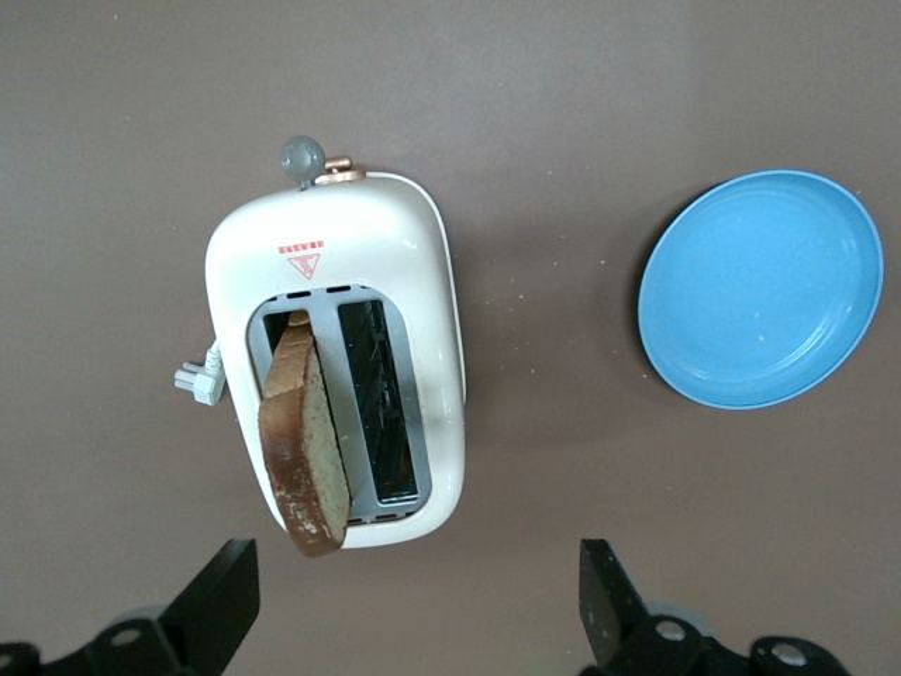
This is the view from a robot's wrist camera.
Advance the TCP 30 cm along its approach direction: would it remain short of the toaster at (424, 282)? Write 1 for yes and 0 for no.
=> 0
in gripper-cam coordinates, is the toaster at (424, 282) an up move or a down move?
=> Nudge it up.
